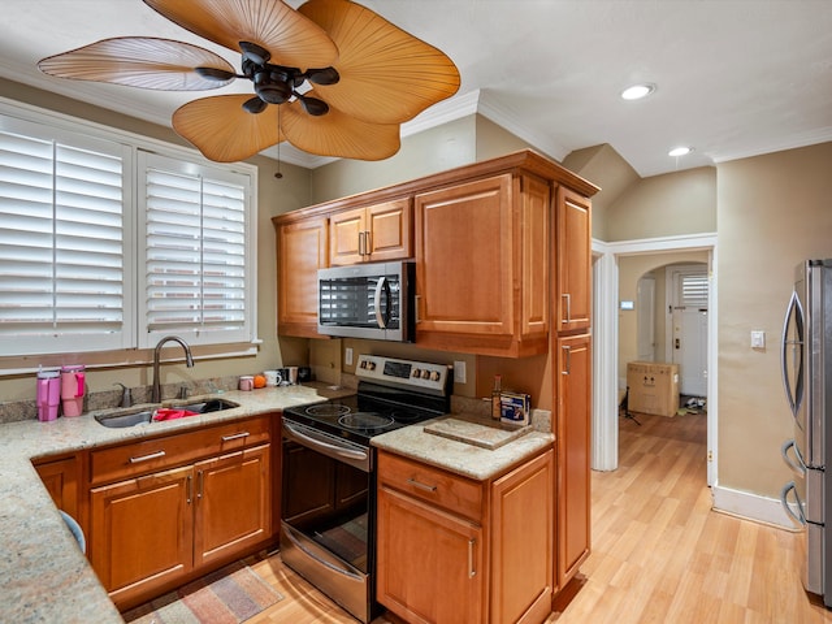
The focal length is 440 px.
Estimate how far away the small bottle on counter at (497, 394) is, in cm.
227.3
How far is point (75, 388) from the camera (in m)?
2.346
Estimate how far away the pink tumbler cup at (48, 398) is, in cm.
225.4
